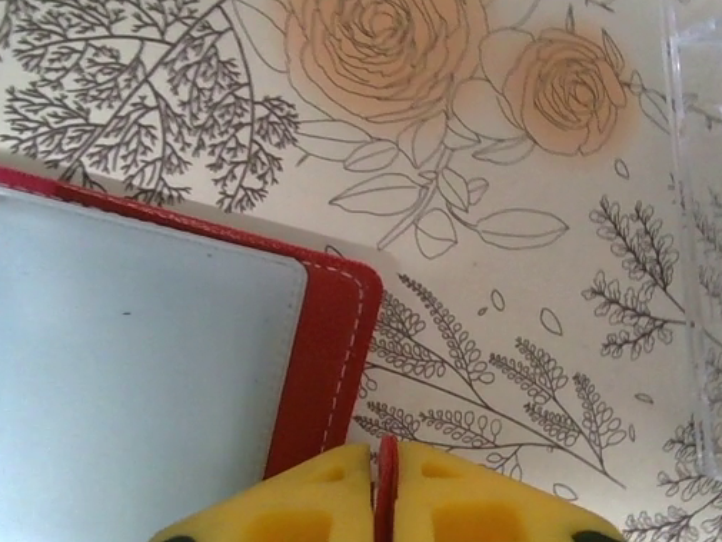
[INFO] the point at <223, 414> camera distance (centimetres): 10.2
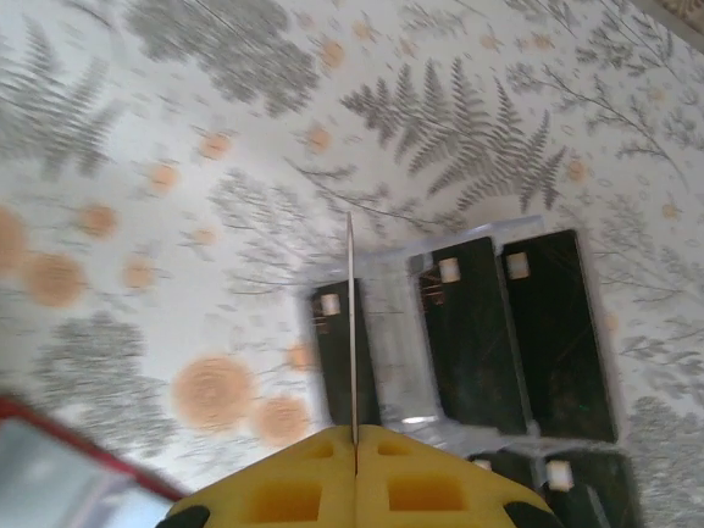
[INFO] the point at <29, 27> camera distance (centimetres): 27.0
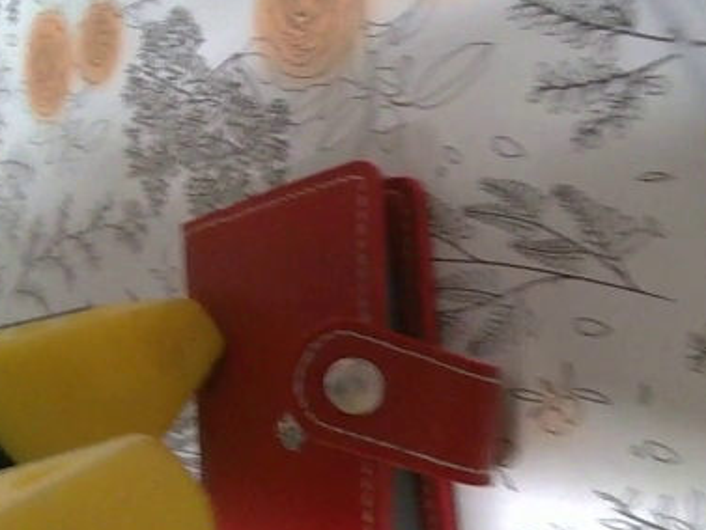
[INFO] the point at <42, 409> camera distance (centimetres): 16.5
